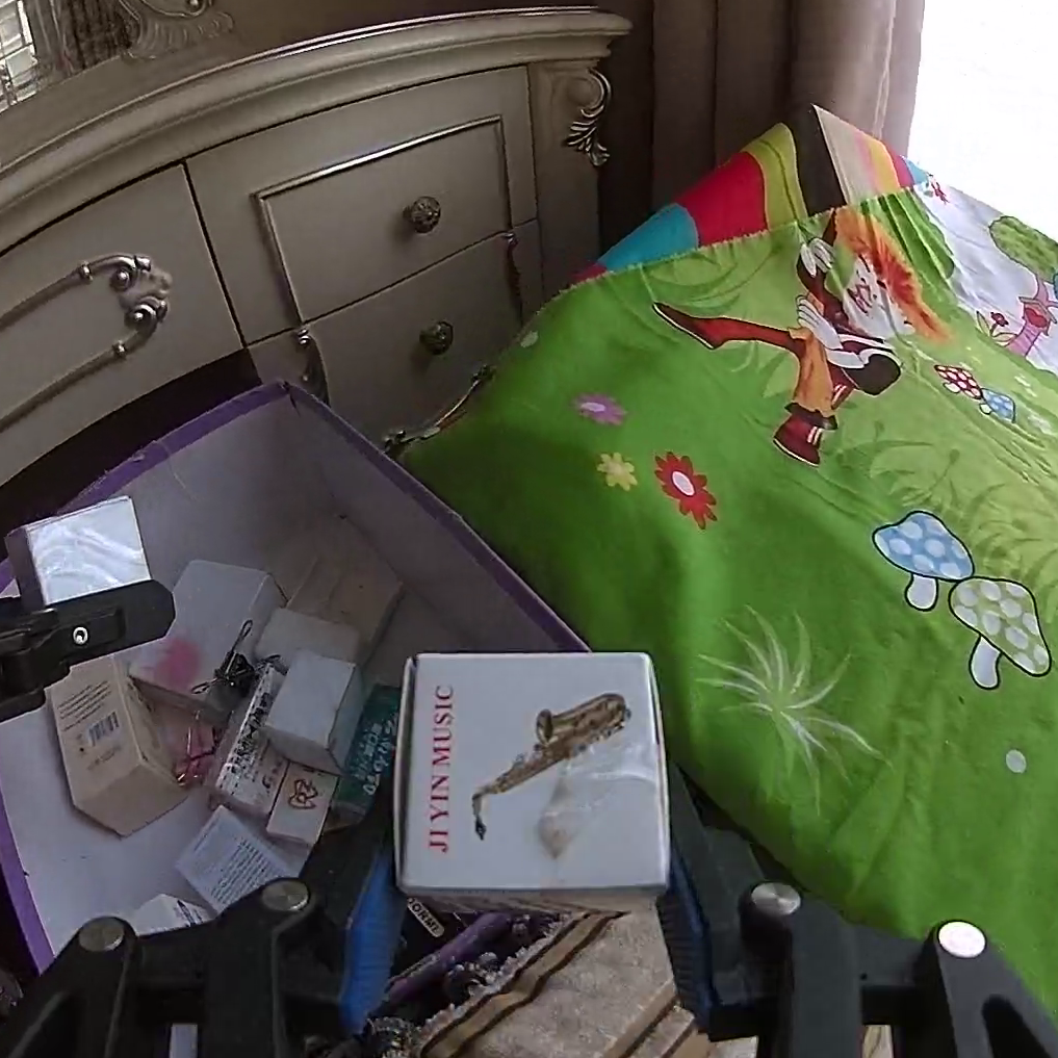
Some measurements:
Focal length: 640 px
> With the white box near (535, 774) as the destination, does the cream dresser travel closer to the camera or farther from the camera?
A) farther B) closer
B
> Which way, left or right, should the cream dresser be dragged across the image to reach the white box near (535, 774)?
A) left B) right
B
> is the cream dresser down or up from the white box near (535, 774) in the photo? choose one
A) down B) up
B
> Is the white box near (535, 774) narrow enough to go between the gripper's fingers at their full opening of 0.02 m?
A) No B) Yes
A
